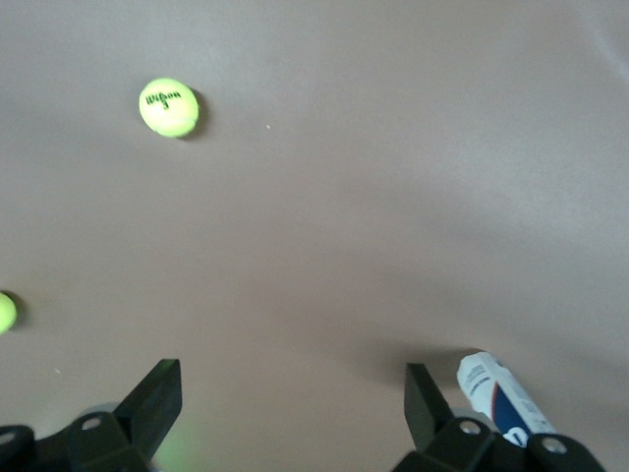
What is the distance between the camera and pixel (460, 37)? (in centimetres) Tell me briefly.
The range from the camera to pixel (460, 37) is 48.1 cm.
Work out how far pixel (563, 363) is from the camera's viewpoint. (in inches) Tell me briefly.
Seen from the camera, pixel (563, 363) lies at a depth of 24.1 in.
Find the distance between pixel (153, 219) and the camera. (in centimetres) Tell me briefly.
Looking through the camera, pixel (153, 219) is about 54.8 cm away.
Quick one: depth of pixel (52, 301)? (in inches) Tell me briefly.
The distance between the lens and pixel (52, 301) is 23.1 in.
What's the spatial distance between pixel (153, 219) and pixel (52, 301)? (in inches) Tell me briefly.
Pixel (153, 219) and pixel (52, 301) sit about 8.6 in from each other.
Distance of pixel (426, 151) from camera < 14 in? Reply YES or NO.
NO
